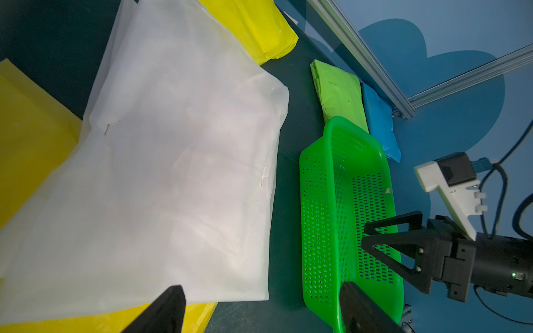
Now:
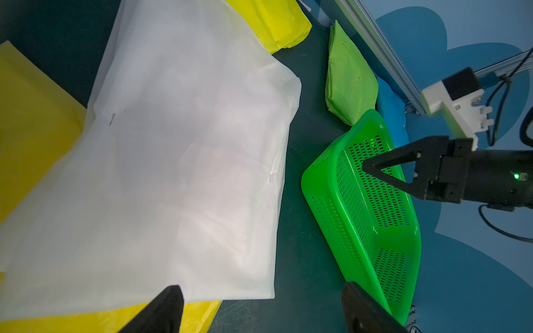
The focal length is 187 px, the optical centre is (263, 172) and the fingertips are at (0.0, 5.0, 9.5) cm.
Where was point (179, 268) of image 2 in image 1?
[174, 271]
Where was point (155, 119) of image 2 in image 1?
[149, 129]
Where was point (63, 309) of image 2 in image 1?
[60, 312]
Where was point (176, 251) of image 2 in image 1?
[170, 254]
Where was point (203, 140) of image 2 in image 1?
[195, 147]
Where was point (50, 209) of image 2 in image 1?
[47, 216]
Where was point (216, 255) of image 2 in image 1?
[210, 258]
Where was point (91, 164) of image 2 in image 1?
[87, 172]
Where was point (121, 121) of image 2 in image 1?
[115, 131]
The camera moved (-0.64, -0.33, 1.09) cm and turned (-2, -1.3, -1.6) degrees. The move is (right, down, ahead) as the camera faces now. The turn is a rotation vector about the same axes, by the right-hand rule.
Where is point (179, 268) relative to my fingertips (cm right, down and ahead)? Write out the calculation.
In image 1: (174, 271)
Lens distortion: small
Without the rotation = (174, 271) rotated by (2, 1.3, 1.6) degrees = (178, 259)
Parallax in y = 259 - 268 = -9 px, too small to triangulate
Depth ~ 17.7 cm
Right of the camera ~ -8.0 cm
Down from the camera ~ 8.5 cm
Offset = (right, down, depth) - fingertips = (-8.0, 8.5, 17.7) - (0.0, 5.0, 9.5) = (-8.0, 3.5, 8.2) cm
Between the fingers? no
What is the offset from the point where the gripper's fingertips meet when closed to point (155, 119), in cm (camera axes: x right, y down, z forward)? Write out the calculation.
In image 1: (149, 129)
Lens distortion: small
Without the rotation = (149, 129) rotated by (2, 1.3, 1.6) degrees = (155, 120)
Parallax in y = 120 - 119 = 1 px, too small to triangulate
Depth ~ 18.5 cm
Right of the camera ~ -10.7 cm
Down from the camera ~ -4.9 cm
Offset = (right, down, depth) - fingertips = (-10.7, -4.9, 18.5) - (0.0, 5.0, 9.5) = (-10.7, -9.9, 9.0) cm
Between the fingers? no
